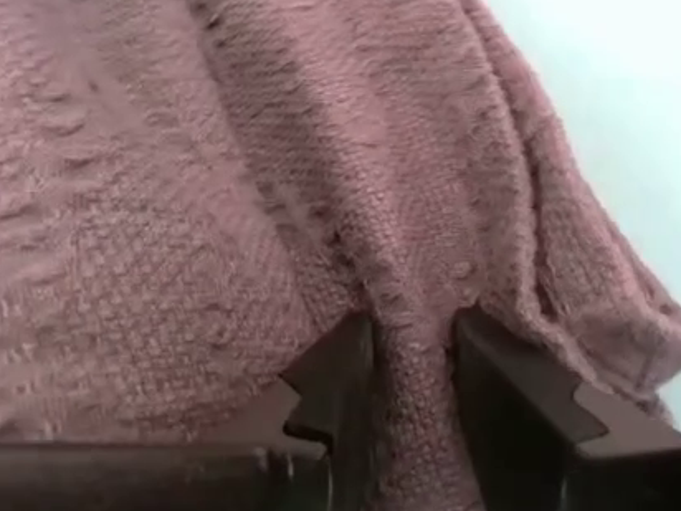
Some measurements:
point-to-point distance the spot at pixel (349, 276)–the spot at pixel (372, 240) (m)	0.009
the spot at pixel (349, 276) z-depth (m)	0.102
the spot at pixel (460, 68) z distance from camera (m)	0.102
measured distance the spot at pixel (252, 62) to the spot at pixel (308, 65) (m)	0.011
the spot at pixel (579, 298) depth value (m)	0.093
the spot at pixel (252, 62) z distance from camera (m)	0.106
